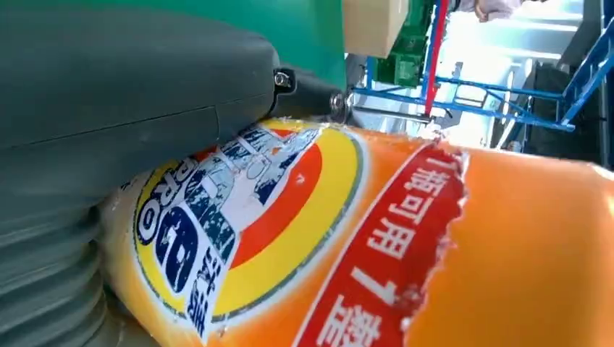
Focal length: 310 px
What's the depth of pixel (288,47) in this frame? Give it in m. 0.559
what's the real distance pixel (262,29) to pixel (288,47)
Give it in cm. 9.8
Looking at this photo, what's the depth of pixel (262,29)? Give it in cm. 46.7
